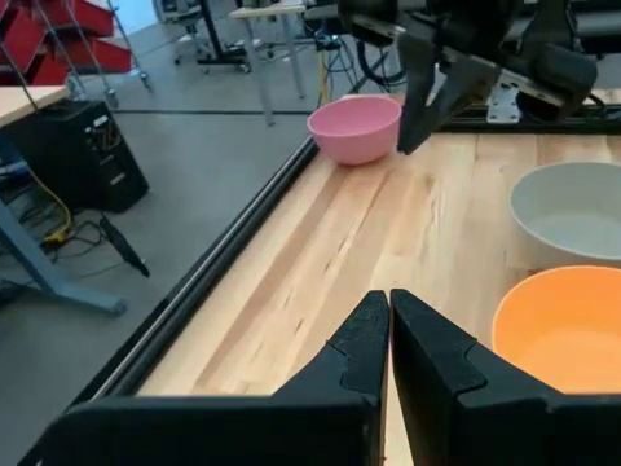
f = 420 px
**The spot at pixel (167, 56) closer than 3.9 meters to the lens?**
no

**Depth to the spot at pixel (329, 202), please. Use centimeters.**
roughly 62.0 centimeters

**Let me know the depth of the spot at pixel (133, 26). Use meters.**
roughly 4.928 meters

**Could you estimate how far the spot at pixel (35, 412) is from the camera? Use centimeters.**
roughly 151.5 centimeters

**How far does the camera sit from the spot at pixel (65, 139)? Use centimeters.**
roughly 226.4 centimeters

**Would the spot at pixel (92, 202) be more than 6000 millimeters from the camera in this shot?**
no

